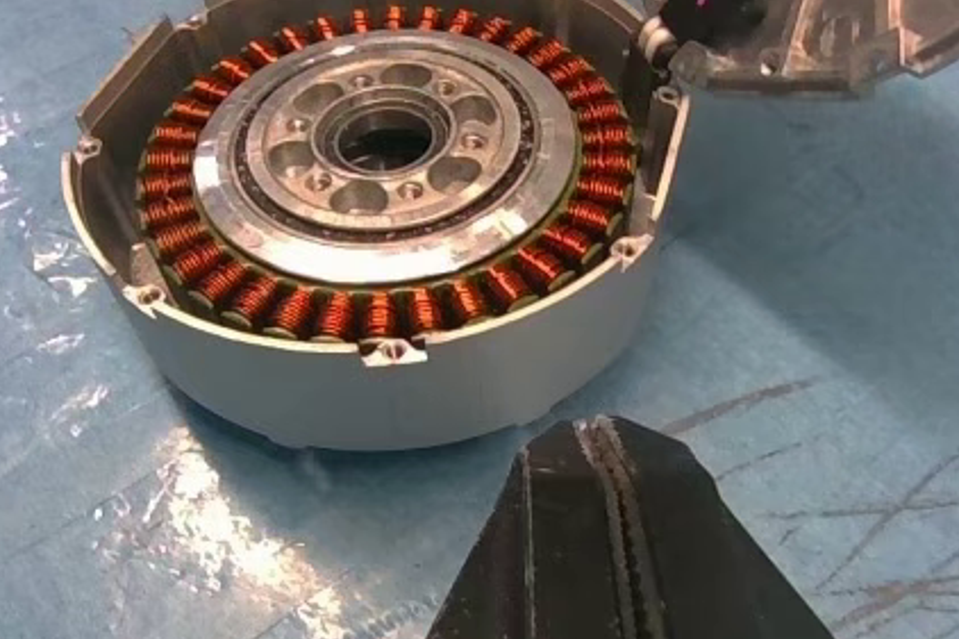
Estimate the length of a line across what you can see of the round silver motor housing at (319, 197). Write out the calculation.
Actual size ≈ 8.8 cm
Endpoints: (67, 197), (664, 197)
Apparent size = 664 − 67 = 597 px
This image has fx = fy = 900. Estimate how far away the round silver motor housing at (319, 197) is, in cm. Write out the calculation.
Distance from the camera = focal length × actual size / apparent size = 900 × 8.8 / 597 = 13.3 cm
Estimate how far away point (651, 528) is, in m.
0.075
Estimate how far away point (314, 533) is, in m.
0.134
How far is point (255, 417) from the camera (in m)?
0.130
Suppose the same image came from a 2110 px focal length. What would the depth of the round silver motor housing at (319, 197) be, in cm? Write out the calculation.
Distance from the camera = focal length × actual size / apparent size = 2110 × 8.8 / 597 = 31.1 cm
